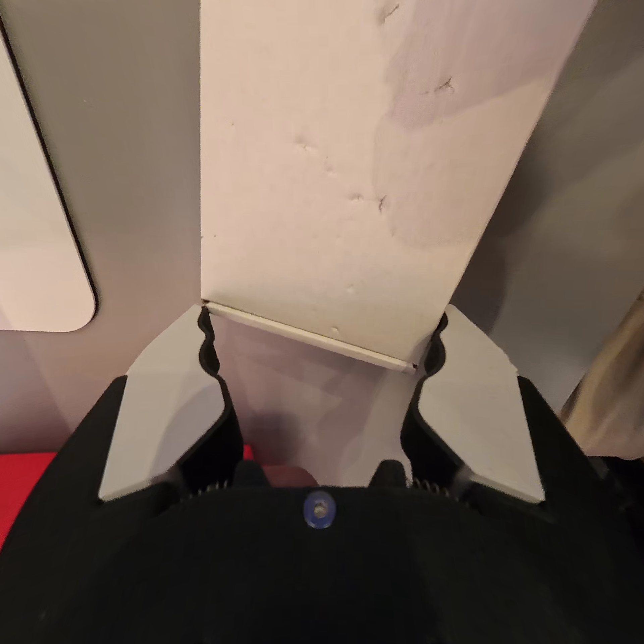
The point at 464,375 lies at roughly 8 centimetres from the camera.
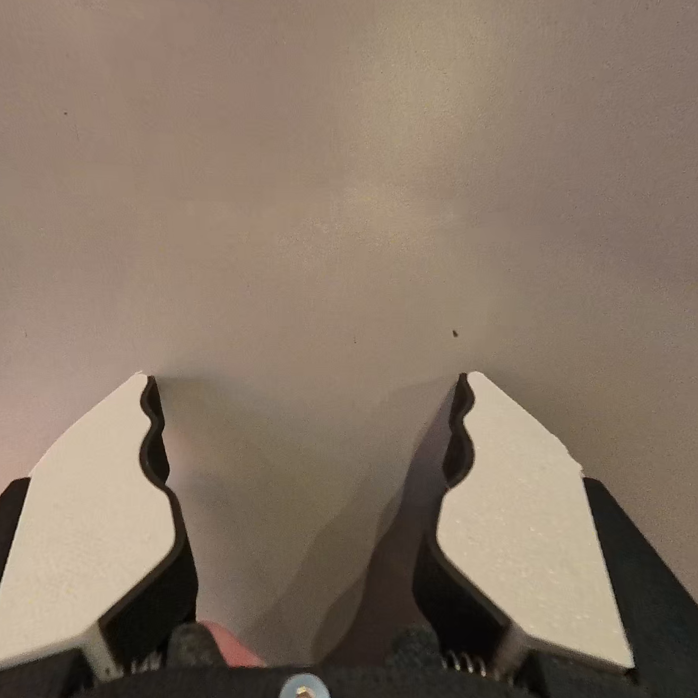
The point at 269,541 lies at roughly 13 centimetres from the camera.
